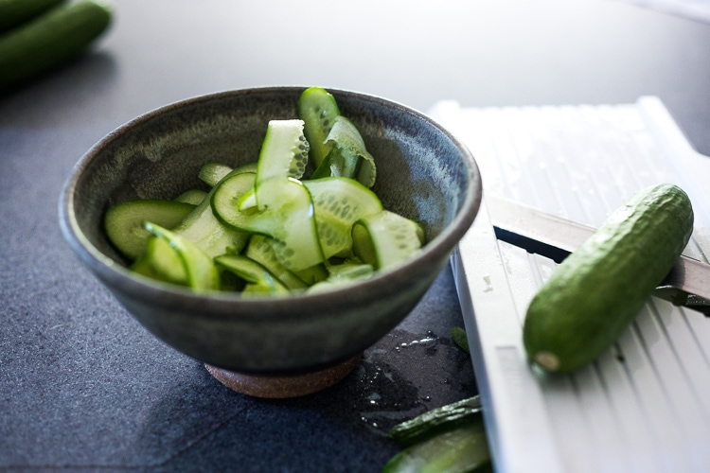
1. In this image, is the whole cucumber located at (608,280) narrower than 20 mm?
no
